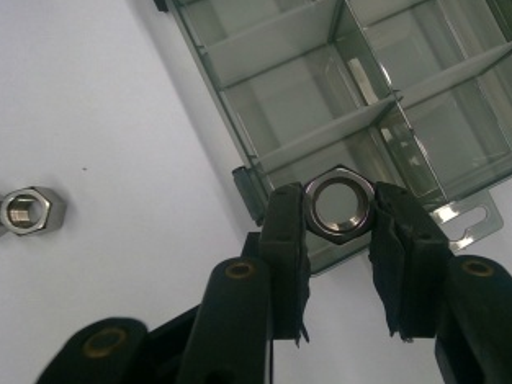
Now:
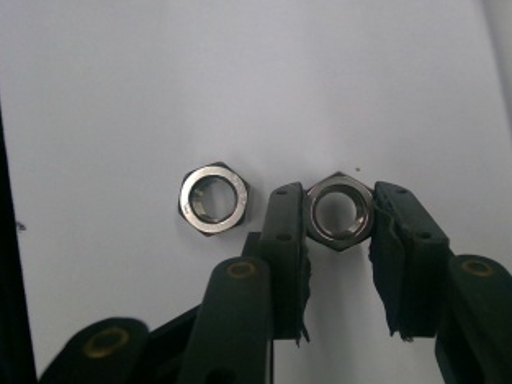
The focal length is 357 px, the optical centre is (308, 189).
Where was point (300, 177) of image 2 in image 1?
[45, 184]
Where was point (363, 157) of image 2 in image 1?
[87, 159]
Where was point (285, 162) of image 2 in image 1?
[32, 177]
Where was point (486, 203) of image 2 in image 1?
[180, 168]
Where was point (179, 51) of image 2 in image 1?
out of view
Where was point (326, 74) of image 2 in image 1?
[47, 109]
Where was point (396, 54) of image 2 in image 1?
[95, 83]
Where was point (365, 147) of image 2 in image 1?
[87, 152]
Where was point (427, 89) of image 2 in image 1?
[122, 101]
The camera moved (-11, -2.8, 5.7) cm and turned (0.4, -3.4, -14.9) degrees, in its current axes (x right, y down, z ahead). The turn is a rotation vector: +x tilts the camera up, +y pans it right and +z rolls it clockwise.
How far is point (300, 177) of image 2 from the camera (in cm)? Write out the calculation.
Match in image 1: (45, 184)
Lens distortion: small
Corrected for the turn = (45, 184) rotated by (-0.4, 3.4, 14.9) degrees = (86, 125)
Parallax in x = 86 − 300 = -214 px
Pixels from centre = 86 − 308 = -222 px
Depth = (focal length × move right − pixels from centre × move ahead) ÷ parallax = (357 × (-11) − (-222) × 5.7) ÷ (-214) = (-3927 − (-1265.4)) ÷ (-214) = -2661.6 ÷ (-214) = 12.4 cm
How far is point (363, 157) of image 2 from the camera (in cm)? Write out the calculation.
Match in image 1: (87, 159)
Lens distortion: small
Corrected for the turn = (87, 159) rotated by (-0.4, 3.4, 14.9) degrees = (129, 111)
Parallax in x = 129 − 363 = -234 px
Pixels from centre = 129 − 308 = -179 px
Depth = (focal length × move right − pixels from centre × move ahead) ÷ parallax = (357 × (-11) − (-179) × 5.7) ÷ (-234) = (-3927 − (-1020.3)) ÷ (-234) = -2906.7 ÷ (-234) = 12.4 cm
